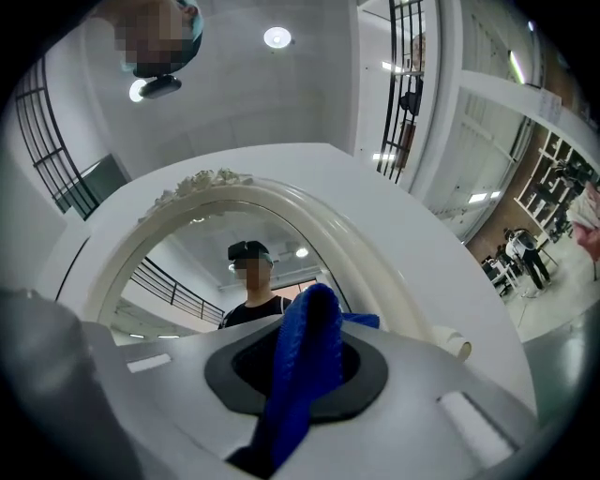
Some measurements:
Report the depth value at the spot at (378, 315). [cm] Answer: 9.4cm
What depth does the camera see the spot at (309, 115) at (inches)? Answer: 114.6in
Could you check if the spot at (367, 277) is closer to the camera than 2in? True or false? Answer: false
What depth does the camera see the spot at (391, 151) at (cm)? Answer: 222.9cm
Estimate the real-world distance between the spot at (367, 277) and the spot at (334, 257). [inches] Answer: 1.6in
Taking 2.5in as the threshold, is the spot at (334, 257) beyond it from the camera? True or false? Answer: true
